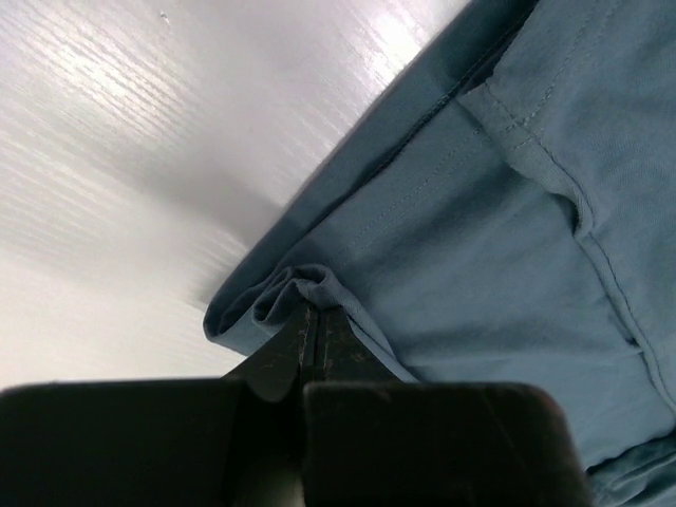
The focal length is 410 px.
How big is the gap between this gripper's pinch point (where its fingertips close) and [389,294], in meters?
0.033

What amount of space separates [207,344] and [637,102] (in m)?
0.191

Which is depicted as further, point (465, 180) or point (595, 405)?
point (595, 405)

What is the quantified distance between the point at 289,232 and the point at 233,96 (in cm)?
5.1

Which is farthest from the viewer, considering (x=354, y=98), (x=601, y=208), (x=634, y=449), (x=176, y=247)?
(x=634, y=449)

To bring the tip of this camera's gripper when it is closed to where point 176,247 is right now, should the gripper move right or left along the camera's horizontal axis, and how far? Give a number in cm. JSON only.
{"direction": "left", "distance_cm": 5.3}

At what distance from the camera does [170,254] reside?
0.489ft

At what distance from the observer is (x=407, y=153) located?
14.0 cm

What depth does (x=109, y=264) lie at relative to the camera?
0.147 meters

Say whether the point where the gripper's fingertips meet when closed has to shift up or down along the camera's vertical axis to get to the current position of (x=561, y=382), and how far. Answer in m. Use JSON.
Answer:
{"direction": "down", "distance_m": 0.059}

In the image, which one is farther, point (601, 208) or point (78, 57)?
point (601, 208)

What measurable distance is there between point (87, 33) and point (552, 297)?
20.9cm

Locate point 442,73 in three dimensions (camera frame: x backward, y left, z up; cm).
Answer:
(-12.8, -3.2, 5.8)

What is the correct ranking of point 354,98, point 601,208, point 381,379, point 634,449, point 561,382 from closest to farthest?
point 381,379 → point 354,98 → point 601,208 → point 561,382 → point 634,449

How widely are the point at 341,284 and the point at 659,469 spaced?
374 mm

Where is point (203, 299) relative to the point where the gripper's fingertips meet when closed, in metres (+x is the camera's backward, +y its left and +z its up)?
(-0.016, 0.049, 0.000)

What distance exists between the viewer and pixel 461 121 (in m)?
0.138

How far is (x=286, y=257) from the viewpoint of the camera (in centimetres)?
15.4

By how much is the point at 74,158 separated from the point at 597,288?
228mm

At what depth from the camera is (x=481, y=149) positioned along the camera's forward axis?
145mm

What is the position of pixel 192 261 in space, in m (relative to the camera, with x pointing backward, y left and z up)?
(-0.153, 0.055, -0.001)

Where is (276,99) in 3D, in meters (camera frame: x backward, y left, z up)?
(-0.122, 0.019, 0.047)

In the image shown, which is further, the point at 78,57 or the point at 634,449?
the point at 634,449

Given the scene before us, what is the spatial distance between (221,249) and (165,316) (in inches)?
1.61

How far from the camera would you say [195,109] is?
4.72 inches

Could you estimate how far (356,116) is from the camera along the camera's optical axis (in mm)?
130

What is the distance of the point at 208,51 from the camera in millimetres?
111
